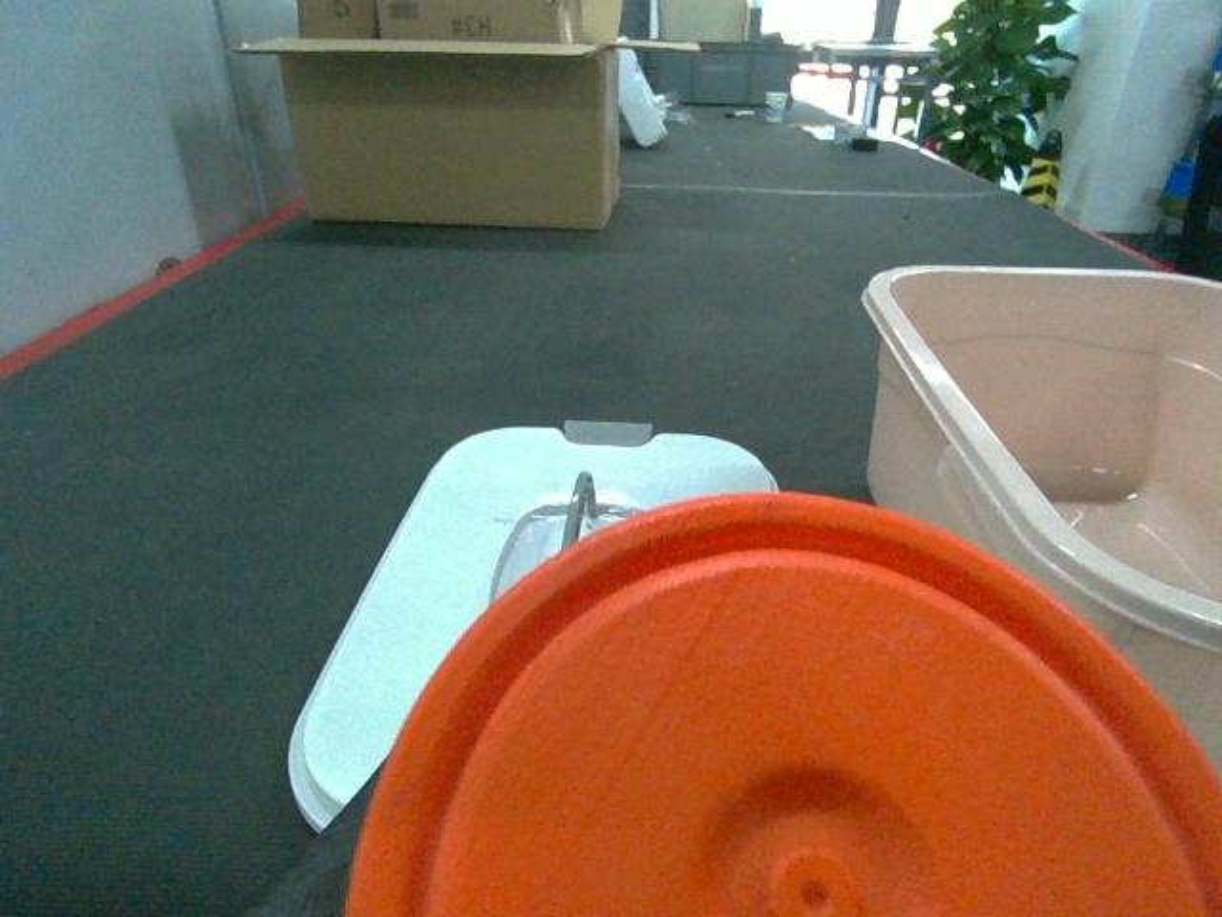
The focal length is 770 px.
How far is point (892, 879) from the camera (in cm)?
6.9
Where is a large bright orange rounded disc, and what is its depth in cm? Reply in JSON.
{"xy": [802, 734], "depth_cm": 7.2}
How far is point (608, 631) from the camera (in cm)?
7.3
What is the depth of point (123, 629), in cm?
40.9
